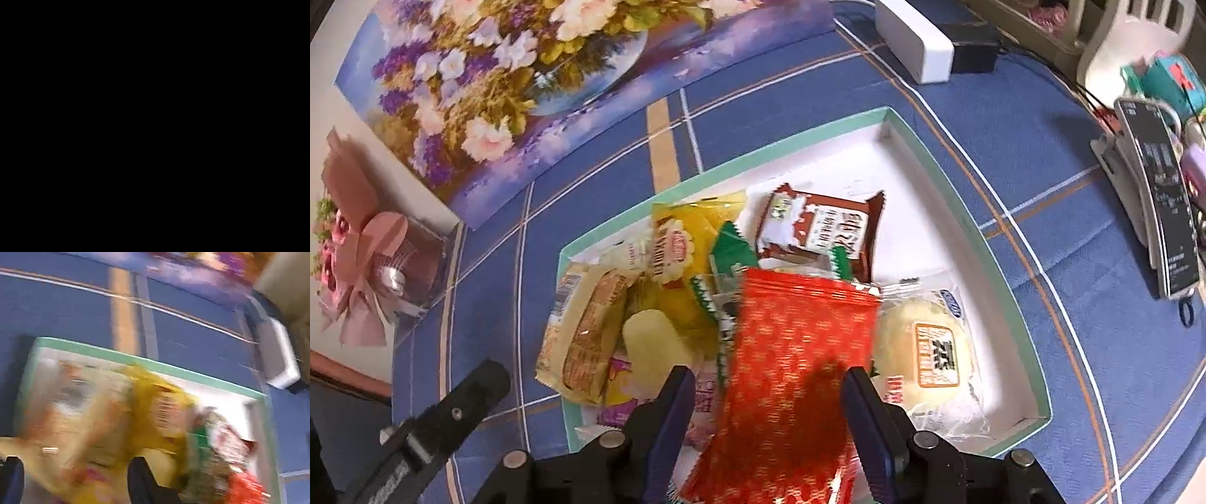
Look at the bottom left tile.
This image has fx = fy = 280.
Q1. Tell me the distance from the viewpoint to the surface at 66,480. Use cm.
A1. about 17.0 centimeters

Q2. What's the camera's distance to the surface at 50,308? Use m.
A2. about 0.293 meters

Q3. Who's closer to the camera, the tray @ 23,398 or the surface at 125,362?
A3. the tray @ 23,398

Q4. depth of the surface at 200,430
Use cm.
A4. about 25.3 centimeters

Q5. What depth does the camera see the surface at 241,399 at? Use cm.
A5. about 36.6 centimeters

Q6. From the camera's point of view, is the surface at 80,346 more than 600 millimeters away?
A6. no

